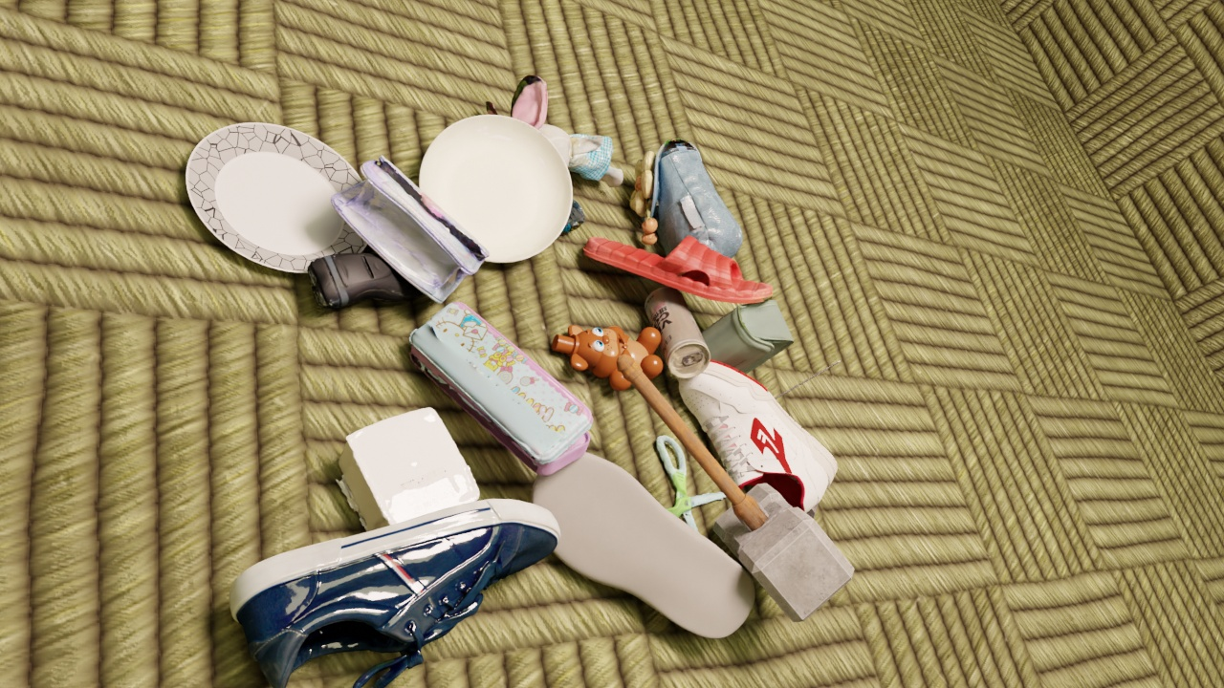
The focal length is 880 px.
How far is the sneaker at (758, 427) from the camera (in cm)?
108.4
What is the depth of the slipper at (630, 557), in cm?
92.1
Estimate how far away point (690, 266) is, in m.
1.081
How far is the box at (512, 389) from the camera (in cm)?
87.9
